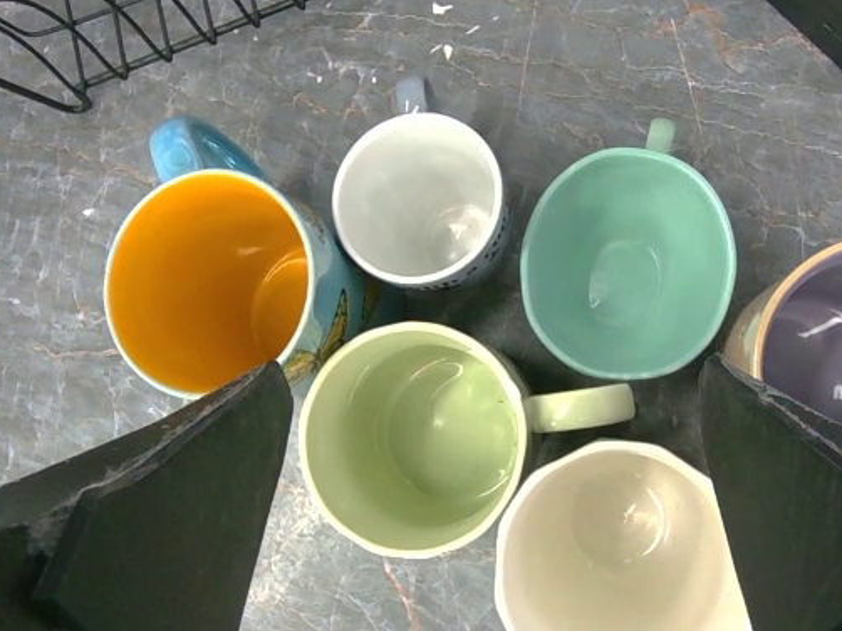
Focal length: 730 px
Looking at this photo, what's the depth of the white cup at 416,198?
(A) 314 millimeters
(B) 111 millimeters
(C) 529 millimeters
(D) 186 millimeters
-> A
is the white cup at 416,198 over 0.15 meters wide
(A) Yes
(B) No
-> B
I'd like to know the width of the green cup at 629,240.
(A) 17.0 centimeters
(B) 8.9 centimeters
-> B
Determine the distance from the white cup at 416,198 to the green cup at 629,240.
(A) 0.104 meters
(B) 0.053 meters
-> A
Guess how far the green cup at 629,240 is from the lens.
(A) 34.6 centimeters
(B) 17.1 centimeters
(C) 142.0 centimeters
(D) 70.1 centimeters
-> A
